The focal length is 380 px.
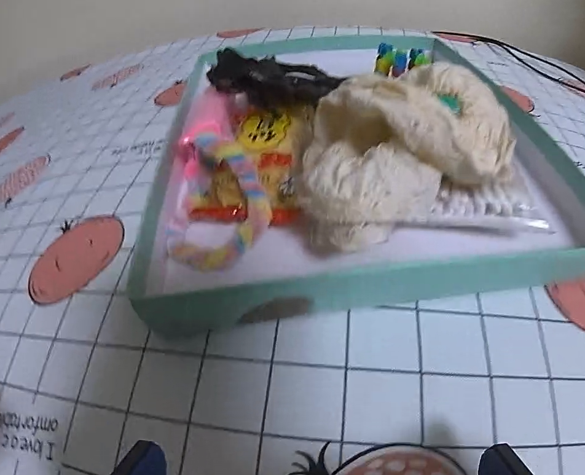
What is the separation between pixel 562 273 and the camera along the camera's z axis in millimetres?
147

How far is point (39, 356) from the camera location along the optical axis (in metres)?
0.16

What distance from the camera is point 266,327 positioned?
0.15m

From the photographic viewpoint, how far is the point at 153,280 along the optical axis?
0.16m

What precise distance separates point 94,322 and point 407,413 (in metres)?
0.15

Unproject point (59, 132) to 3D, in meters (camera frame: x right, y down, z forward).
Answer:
(-0.252, -0.131, 0.350)

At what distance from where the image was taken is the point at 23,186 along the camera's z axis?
0.28m

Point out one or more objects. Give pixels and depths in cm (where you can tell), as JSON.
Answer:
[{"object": "yellow snack packet", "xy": [260, 134], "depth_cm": 20.6}, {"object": "pastel braided band", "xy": [259, 207]}, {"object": "shallow teal box", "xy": [374, 279], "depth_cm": 13.8}]

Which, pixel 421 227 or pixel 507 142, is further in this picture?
pixel 421 227

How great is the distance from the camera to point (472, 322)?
14.4 centimetres

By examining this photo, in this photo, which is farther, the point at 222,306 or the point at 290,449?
the point at 222,306

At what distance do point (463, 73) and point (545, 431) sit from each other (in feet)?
0.54

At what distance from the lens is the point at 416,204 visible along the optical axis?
13.9 centimetres

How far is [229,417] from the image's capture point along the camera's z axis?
12.7 centimetres

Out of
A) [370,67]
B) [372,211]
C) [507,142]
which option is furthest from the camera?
[370,67]

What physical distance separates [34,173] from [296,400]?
322 mm

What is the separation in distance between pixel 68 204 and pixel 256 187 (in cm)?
16.1

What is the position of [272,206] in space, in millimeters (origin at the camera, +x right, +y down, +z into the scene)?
(-9, -15, 179)
